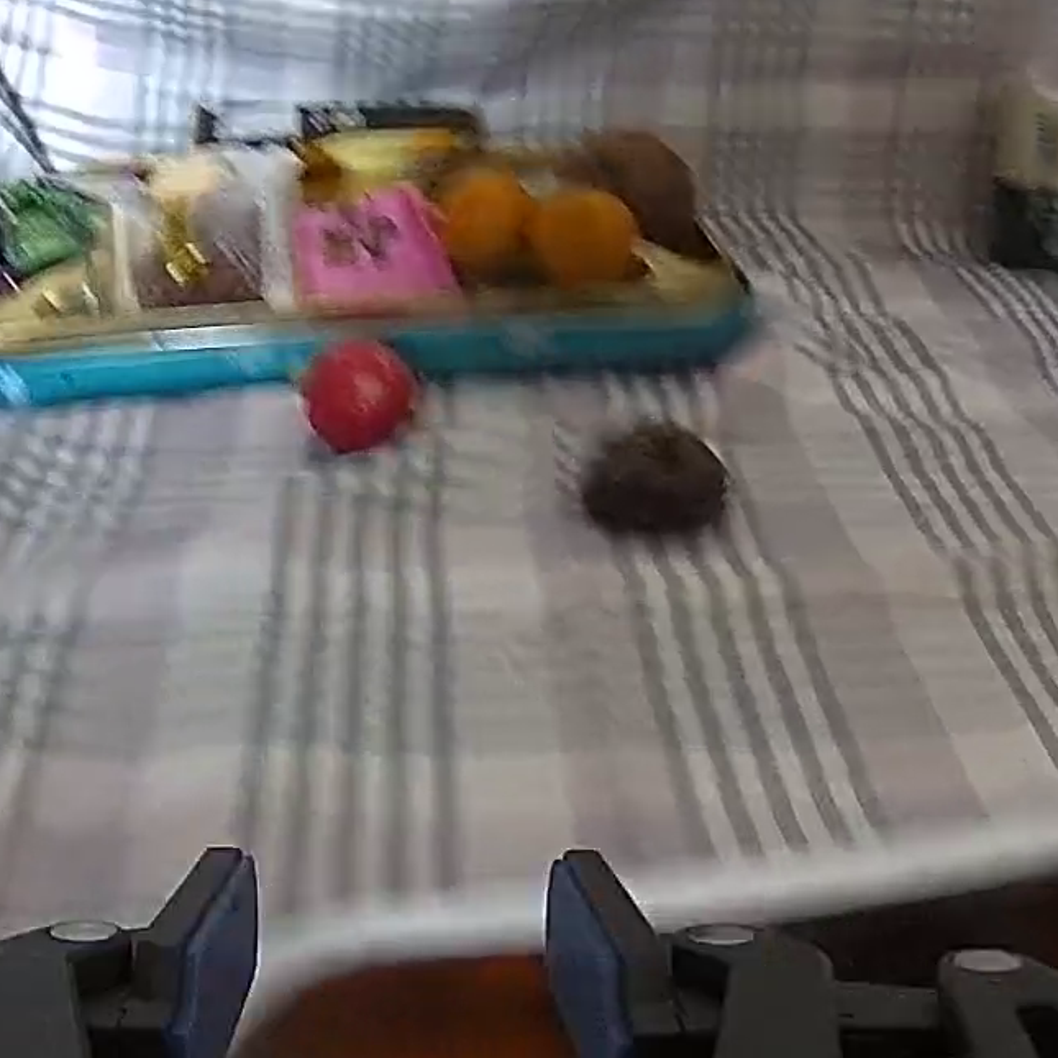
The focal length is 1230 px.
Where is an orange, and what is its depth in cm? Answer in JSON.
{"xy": [583, 230], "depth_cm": 40.9}
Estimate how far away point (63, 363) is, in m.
0.413
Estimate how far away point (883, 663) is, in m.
0.300
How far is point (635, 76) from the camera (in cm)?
56.0
